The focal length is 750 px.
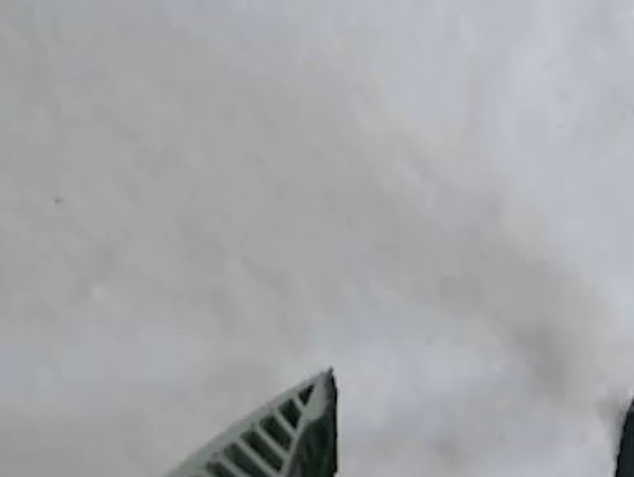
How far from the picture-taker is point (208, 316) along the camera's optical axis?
0.137 m

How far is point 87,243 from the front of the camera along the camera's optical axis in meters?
0.137

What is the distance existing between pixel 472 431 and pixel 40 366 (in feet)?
0.263

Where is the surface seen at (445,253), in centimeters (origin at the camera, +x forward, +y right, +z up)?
(12.9, 2.2, -0.3)

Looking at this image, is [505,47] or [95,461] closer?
[505,47]

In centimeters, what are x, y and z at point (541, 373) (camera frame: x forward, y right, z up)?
(13.0, 4.0, -2.4)

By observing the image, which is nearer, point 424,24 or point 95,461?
point 424,24

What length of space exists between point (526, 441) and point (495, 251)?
36mm

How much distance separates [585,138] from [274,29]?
54 mm

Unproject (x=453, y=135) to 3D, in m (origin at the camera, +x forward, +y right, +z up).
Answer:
(0.125, 0.023, 0.017)

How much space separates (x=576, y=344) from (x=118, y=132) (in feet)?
0.287

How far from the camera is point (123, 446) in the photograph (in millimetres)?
144

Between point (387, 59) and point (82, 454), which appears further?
point (82, 454)

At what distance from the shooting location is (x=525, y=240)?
126 millimetres

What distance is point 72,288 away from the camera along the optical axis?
0.456ft

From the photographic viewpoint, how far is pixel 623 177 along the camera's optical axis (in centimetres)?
12.2

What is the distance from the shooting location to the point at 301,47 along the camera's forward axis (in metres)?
0.126

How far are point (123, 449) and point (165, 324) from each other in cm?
2.6

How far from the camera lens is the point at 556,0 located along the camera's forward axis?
0.119 m

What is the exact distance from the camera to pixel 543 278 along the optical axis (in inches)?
5.01

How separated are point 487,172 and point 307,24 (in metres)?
0.038
